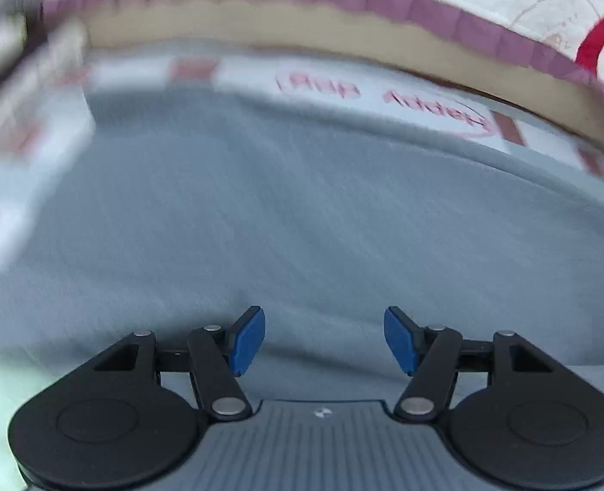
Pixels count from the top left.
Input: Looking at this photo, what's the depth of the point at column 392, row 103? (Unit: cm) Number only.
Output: 37.6
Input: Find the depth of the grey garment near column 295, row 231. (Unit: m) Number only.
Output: 0.247
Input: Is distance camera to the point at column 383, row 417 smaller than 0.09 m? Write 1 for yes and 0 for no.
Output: 1
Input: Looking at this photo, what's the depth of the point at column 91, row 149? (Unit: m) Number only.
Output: 0.289
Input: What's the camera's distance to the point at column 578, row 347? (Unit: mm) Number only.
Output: 204
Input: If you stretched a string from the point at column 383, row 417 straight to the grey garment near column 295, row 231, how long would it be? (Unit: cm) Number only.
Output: 19.4
